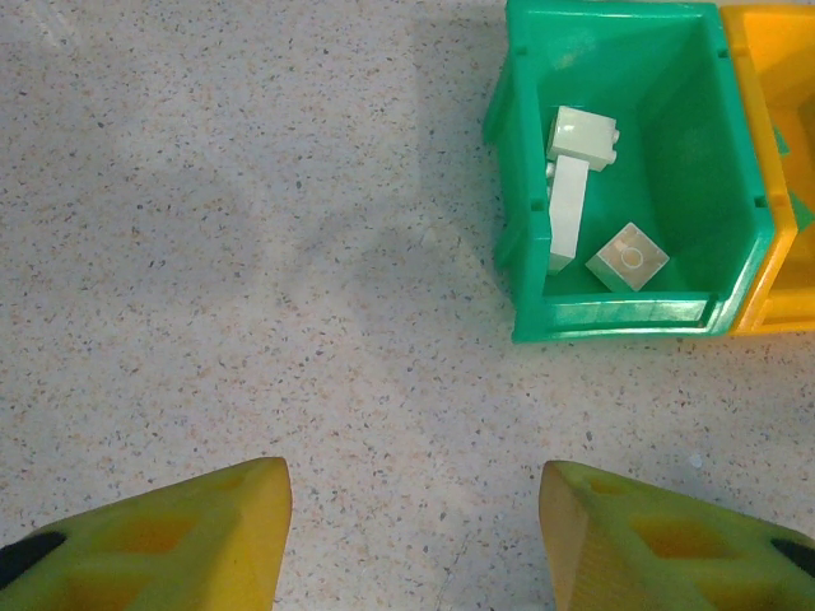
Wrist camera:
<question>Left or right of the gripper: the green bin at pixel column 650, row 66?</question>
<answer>Right</answer>
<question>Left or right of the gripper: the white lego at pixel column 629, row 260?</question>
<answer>Right</answer>
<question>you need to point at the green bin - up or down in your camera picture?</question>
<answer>Up</answer>
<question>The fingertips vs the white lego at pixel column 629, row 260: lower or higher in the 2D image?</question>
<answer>Lower</answer>
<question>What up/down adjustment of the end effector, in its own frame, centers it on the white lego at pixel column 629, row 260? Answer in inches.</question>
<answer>Down: 1.4 inches</answer>
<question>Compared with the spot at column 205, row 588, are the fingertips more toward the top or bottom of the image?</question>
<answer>Top</answer>
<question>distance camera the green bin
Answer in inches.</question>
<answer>12.2 inches</answer>
